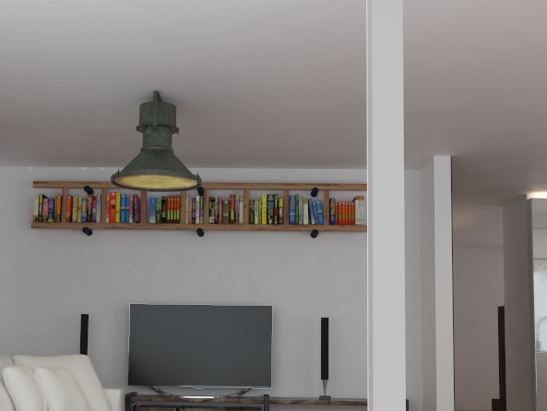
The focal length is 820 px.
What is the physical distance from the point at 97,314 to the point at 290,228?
187cm

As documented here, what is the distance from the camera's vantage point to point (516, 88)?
16.8 feet

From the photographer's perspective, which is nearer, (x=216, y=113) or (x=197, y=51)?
(x=197, y=51)

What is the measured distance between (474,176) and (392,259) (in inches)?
224

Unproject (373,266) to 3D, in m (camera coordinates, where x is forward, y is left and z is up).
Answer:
(2.26, -0.27, -0.17)

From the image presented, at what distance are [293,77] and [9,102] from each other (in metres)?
1.93

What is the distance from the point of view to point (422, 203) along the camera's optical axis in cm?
732

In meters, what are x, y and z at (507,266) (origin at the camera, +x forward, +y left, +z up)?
(9.09, -2.55, -0.67)

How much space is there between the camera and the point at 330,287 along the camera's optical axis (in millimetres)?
7227

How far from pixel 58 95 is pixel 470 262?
29.6ft

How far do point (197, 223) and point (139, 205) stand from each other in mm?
566

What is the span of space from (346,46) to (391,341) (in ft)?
8.22

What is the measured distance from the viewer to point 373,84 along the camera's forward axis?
2.35m

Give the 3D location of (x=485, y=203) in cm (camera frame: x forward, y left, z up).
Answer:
(913, -231, 1)

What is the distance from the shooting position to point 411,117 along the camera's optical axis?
18.9 ft

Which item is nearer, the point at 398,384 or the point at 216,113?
the point at 398,384

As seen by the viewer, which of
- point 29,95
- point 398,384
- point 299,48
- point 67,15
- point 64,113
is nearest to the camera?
point 398,384

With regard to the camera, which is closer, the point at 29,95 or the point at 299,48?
the point at 299,48

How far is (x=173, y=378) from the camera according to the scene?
22.5 ft

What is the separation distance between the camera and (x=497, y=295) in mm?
12853

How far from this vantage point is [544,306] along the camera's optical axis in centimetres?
823

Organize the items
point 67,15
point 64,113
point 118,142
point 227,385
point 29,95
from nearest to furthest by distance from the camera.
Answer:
point 67,15 → point 29,95 → point 64,113 → point 118,142 → point 227,385

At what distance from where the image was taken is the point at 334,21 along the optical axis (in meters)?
4.09
